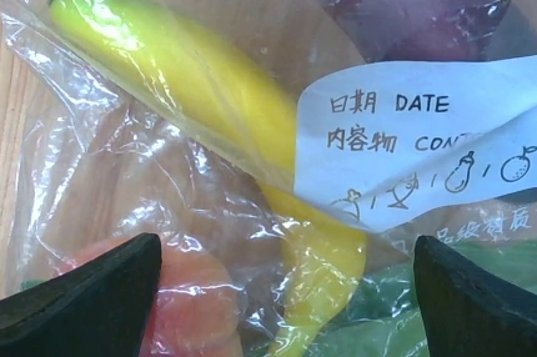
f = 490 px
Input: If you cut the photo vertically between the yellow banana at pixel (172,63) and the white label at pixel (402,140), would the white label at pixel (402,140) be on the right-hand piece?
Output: Yes.
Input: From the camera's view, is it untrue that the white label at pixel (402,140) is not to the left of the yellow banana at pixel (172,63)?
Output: No.
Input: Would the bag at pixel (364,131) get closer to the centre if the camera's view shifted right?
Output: Yes.
